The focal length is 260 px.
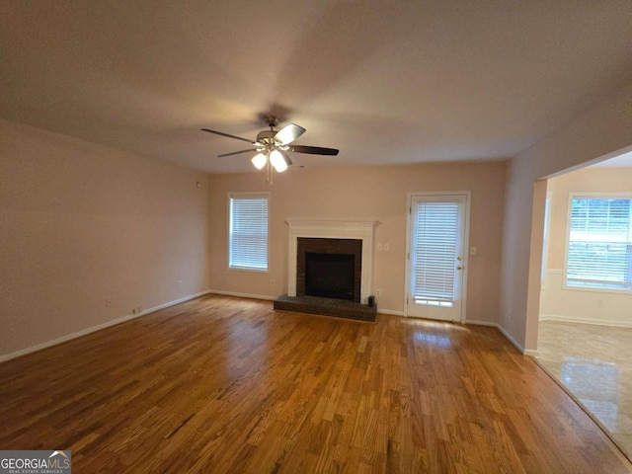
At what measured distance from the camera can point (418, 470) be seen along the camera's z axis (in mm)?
1619

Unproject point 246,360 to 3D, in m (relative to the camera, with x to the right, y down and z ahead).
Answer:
(-0.77, 1.37, 2.89)

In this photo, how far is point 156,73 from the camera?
178cm

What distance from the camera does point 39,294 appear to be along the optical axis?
299cm

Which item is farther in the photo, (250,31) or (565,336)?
(565,336)

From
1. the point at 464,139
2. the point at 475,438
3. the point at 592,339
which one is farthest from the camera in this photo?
the point at 592,339

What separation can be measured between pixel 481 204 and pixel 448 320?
6.24 ft

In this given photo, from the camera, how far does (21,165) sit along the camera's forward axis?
282 cm

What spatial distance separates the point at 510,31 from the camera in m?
1.31

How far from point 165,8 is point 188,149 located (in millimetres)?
2620

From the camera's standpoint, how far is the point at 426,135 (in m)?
2.86

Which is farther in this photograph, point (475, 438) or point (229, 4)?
point (475, 438)

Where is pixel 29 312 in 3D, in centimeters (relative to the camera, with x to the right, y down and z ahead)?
(-321, 85, 292)

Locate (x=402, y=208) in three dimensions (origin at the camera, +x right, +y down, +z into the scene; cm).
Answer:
(145, -47, 437)

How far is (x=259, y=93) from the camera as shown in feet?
6.52

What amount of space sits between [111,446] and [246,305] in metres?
3.11

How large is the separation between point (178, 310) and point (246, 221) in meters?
2.04

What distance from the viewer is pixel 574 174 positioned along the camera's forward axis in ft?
13.6

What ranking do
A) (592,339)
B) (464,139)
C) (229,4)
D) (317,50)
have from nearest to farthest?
(229,4) → (317,50) → (464,139) → (592,339)

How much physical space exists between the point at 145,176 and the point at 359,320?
4135 millimetres

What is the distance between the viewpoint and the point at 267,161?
2.84 meters

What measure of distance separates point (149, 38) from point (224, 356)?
9.53 ft

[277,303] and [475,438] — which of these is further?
[277,303]
